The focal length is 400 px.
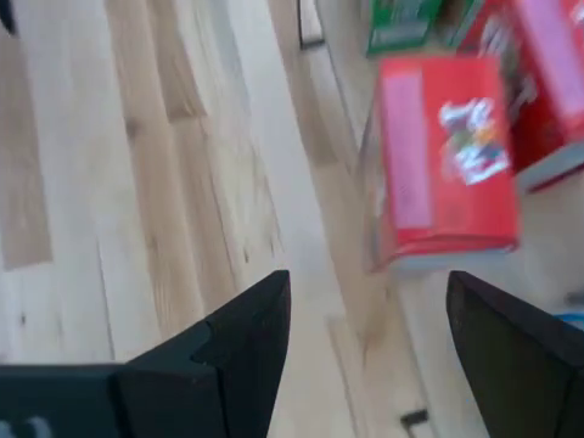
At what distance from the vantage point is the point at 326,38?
0.276m

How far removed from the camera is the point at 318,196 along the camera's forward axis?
406 mm

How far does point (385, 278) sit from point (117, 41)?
1.271ft

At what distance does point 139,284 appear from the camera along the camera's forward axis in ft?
1.312

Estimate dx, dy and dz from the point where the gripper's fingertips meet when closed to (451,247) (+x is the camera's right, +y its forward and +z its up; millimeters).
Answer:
(30, 17, 10)

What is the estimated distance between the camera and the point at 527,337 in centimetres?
6.4

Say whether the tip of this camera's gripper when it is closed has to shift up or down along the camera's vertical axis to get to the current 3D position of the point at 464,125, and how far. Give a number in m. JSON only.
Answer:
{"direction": "up", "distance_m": 0.051}

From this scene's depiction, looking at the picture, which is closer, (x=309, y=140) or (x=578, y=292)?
(x=578, y=292)

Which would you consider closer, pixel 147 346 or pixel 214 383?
pixel 214 383

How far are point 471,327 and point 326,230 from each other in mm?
313

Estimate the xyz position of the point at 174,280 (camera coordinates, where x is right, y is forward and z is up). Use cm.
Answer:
(-11.3, 39.9, -6.0)

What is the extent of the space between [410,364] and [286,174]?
0.739ft

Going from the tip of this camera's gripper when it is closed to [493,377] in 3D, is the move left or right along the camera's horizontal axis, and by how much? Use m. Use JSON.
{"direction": "right", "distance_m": 0.019}

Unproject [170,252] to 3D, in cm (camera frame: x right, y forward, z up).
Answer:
(-11.8, 40.4, -3.3)

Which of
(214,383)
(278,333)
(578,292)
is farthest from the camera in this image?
(578,292)

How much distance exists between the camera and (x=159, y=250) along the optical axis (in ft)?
1.330

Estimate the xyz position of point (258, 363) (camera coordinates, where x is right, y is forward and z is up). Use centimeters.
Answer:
(-0.6, 7.7, -2.8)

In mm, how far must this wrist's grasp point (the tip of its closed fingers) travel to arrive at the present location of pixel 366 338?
288

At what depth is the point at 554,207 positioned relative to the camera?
23.7 cm

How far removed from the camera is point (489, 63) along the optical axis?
130 millimetres

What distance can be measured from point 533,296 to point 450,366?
16.6 centimetres

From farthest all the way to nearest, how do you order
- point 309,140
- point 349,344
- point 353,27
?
point 309,140 > point 349,344 > point 353,27

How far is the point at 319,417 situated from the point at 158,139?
1.056 ft

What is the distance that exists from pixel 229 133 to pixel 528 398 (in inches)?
15.61

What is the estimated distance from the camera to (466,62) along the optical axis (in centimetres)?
13.2

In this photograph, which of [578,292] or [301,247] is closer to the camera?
[578,292]

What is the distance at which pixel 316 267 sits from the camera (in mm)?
391
